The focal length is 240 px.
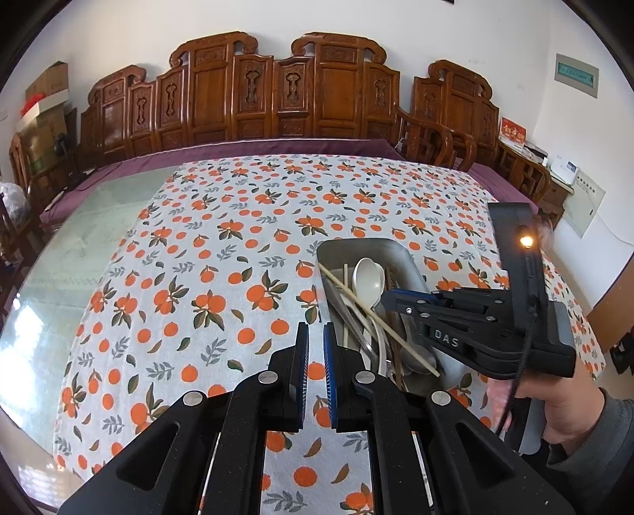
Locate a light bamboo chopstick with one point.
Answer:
(380, 321)

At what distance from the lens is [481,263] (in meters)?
0.384

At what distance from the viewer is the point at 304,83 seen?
102.6 cm

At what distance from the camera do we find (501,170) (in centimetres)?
119.5

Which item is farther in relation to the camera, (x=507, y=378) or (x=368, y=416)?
(x=507, y=378)

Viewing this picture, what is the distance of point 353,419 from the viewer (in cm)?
6.6

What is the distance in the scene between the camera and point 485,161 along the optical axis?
4.128ft

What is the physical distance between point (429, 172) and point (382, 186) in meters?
0.253

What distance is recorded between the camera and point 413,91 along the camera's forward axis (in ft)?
3.532

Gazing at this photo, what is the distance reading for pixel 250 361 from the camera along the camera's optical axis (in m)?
0.244

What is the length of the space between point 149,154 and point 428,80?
1.712m

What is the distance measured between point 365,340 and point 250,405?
8.23 inches

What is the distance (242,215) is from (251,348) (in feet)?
0.871

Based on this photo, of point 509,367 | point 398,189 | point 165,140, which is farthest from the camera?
point 165,140

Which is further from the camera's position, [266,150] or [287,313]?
[266,150]

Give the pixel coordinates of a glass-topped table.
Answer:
[79, 246]

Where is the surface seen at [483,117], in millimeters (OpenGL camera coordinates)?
(1124, 1023, -1114)

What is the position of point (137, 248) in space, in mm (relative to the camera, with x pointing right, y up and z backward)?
(-328, 38, -357)

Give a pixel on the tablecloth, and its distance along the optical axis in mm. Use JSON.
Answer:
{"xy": [238, 257], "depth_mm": 353}

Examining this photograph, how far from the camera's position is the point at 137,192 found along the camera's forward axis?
0.506m

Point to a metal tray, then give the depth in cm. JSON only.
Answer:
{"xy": [399, 253], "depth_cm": 31.9}
